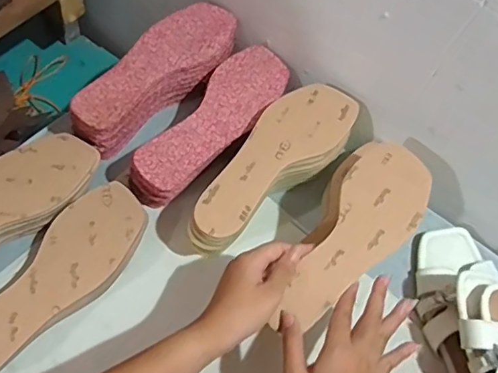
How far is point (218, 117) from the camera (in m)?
0.594
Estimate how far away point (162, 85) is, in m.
0.610
